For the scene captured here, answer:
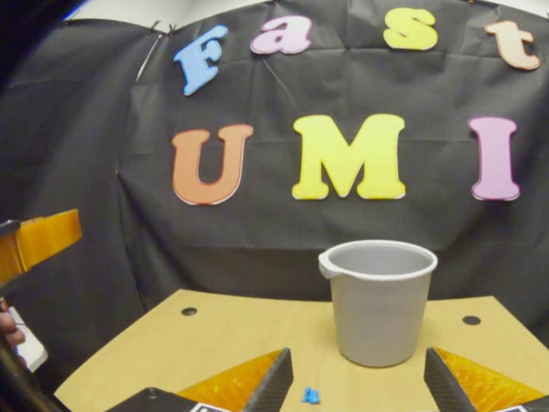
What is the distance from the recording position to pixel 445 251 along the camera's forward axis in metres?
0.728

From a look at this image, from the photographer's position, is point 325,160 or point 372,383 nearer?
point 372,383

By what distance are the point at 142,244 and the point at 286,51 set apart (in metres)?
1.047

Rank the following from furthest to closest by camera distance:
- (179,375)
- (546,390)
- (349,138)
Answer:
(349,138) → (179,375) → (546,390)

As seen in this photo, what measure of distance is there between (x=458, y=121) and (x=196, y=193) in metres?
0.961

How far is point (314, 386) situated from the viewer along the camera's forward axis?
42.6 cm

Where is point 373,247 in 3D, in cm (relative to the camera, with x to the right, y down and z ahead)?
(22.0, 10.3, 58.0)

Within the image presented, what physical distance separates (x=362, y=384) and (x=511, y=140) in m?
0.944

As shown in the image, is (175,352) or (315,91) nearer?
(175,352)

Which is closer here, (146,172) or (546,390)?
(546,390)

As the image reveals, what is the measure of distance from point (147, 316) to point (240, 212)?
52.3cm

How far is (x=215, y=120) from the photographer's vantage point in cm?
103.2

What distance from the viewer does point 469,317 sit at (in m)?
0.545

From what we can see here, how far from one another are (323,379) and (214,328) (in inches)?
14.61

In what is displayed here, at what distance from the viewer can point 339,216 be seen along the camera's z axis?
0.855 metres

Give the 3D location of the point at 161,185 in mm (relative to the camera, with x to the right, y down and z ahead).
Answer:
(-478, -115, 1084)

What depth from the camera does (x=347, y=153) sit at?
2.829 ft

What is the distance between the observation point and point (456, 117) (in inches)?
28.95

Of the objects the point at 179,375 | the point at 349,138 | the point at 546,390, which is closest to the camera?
the point at 546,390

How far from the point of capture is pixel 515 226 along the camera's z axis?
2.124 feet

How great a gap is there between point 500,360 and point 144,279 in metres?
1.308

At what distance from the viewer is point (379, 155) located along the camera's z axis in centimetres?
82.5

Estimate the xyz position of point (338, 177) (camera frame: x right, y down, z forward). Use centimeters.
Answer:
(20.0, -10.7, 86.8)
